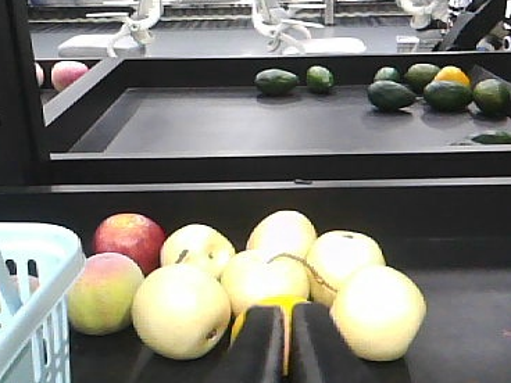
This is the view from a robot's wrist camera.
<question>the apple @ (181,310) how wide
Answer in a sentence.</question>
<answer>The real-world width of the apple @ (181,310) is close to 8.3 centimeters.</answer>
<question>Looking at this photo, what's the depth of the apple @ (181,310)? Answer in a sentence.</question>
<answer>As far as I can tell, the apple @ (181,310) is 58.1 centimeters from the camera.</answer>
